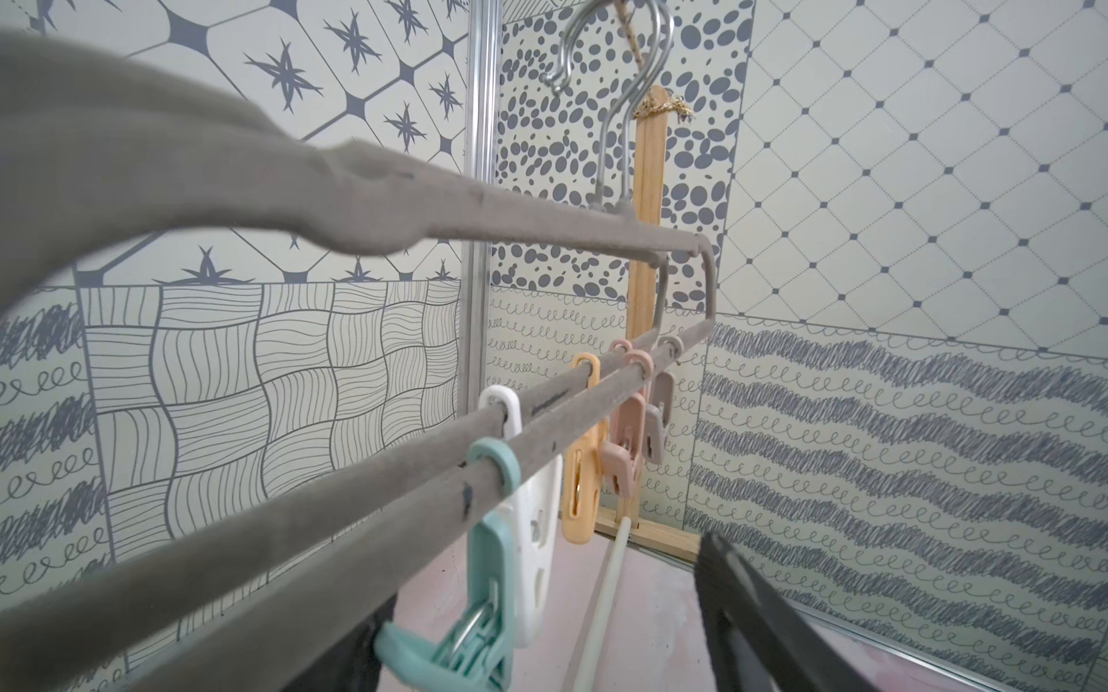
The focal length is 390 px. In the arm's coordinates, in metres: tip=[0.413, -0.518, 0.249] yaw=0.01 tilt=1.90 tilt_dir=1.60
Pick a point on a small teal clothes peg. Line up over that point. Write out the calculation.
Small teal clothes peg: at (467, 664)
Going straight down, the gripper lands at: (546, 555)
Offset right in the image: about -0.018 m
Offset up in the image: about -0.005 m
Image right, in the arm's axes = (cos(yaw), sin(yaw)) = (cos(0.01), sin(0.01)) = (1.000, 0.010)
Image up, in the arm's axes = (-sin(yaw), cos(yaw)) = (-0.010, 1.000)
Move = offset right * image right + offset up * image up = -0.018 * (1.000, 0.010) + (-0.005) * (-0.010, 1.000) = (-0.018, -0.005) m
Target = tip + move = (0.413, -0.518) + (-0.018, -0.005) = (0.395, -0.523) m
Distance to move = sqrt((-0.018)^2 + (-0.005)^2) = 0.019 m
Lined up to begin with (within 0.02 m)? 0.019 < 0.02, so yes
